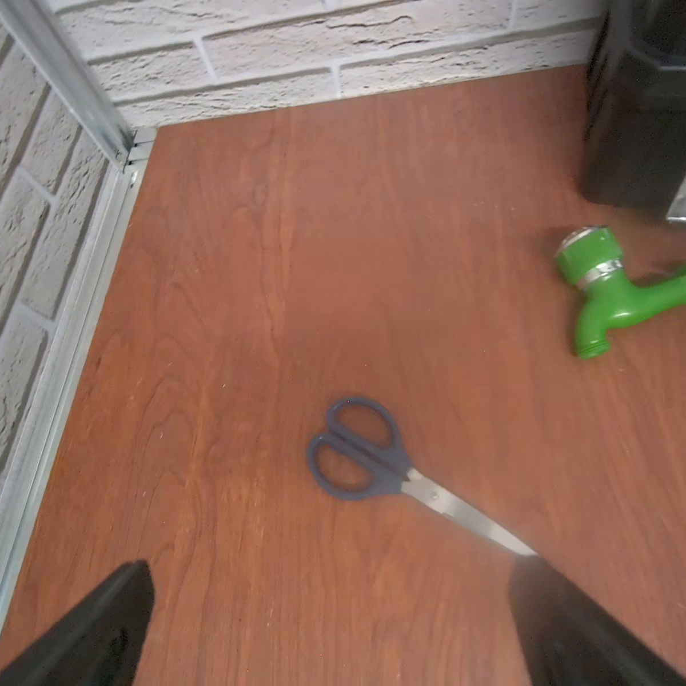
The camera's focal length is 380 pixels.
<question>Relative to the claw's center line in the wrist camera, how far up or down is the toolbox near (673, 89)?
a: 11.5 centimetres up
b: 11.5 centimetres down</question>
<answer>a</answer>
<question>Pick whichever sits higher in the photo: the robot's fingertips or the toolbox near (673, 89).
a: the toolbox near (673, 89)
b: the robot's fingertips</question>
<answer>a</answer>
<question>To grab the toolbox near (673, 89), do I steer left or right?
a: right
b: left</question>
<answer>a</answer>
